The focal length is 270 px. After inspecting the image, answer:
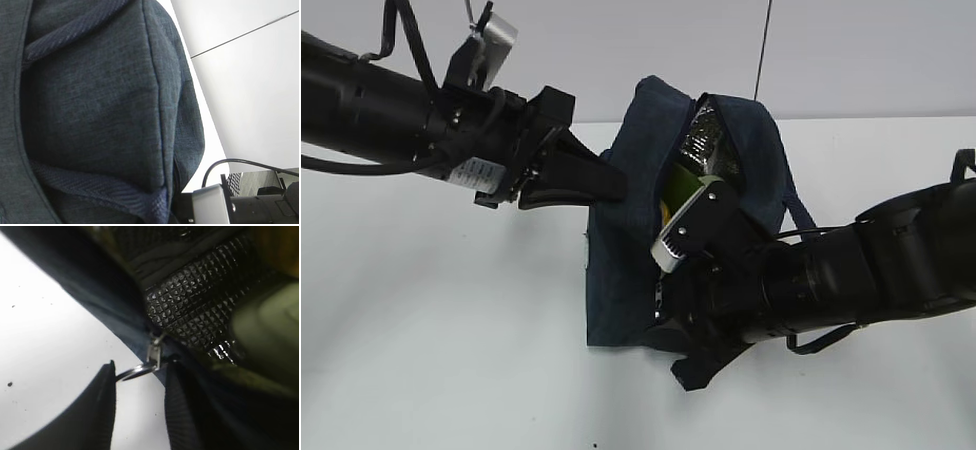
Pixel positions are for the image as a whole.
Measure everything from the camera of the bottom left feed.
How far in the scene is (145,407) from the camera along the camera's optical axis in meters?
0.188

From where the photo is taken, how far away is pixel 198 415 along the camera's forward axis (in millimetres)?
78

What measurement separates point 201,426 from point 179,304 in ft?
0.471

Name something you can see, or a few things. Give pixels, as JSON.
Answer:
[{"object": "pear", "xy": [287, 235]}]

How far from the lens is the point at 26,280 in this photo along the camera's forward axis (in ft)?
0.745

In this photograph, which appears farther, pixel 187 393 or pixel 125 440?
pixel 125 440

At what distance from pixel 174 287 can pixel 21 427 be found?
0.152m

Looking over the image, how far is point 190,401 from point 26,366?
157mm

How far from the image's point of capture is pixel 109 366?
0.364 ft

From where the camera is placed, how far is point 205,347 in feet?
0.640

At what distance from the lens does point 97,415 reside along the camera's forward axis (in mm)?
78

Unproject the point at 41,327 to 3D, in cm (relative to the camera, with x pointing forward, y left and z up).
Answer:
(21.2, 8.6, 0.9)

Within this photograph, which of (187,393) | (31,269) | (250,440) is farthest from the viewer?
(31,269)

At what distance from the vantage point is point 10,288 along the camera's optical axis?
22.6cm

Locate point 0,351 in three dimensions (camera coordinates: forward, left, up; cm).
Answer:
(20.8, 11.6, -1.0)

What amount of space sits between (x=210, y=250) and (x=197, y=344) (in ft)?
0.273

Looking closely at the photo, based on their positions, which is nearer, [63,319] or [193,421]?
[193,421]

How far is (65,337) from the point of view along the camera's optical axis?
0.208 metres
